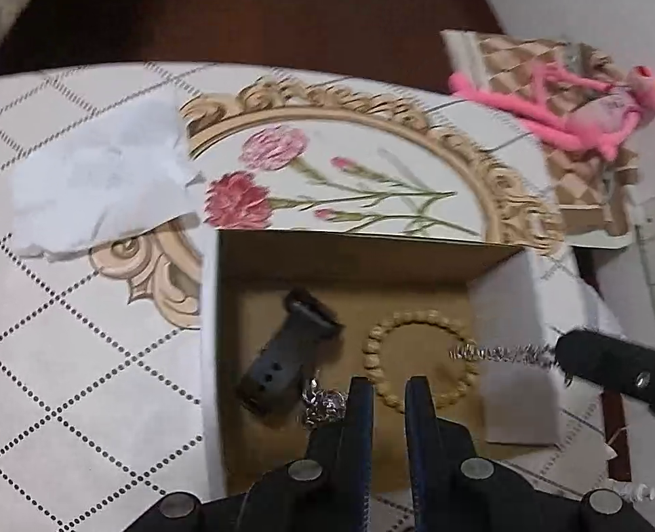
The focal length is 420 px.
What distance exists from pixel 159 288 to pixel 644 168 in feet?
2.88

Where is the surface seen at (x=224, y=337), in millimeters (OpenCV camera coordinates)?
(-59, 39, 228)

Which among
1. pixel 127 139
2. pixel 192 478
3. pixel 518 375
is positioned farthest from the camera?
pixel 127 139

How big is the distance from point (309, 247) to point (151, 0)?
1.05m

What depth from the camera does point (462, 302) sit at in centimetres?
27.1

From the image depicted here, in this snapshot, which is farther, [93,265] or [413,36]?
[413,36]

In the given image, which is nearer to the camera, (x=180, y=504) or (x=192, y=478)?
(x=180, y=504)

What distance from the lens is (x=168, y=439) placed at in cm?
20.4

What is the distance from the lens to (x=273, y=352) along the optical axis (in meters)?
0.18

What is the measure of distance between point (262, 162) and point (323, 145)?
0.05 meters

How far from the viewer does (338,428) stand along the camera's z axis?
97mm

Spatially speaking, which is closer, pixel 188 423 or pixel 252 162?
pixel 188 423

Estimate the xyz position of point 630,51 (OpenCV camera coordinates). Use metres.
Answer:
(0.634, -0.481, 0.636)

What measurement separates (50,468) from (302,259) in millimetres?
192

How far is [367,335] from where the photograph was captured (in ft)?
0.82

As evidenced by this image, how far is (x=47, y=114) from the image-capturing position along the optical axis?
243mm

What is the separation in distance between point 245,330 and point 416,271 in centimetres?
10.6

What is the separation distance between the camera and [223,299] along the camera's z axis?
235mm

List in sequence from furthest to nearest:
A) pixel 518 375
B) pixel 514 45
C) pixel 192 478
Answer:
pixel 514 45 → pixel 518 375 → pixel 192 478

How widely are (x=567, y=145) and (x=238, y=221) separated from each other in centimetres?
71.2

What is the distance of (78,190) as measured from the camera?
228 mm

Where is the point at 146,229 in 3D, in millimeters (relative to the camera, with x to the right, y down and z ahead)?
(-109, -22, 234)

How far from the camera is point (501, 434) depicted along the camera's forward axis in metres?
0.23
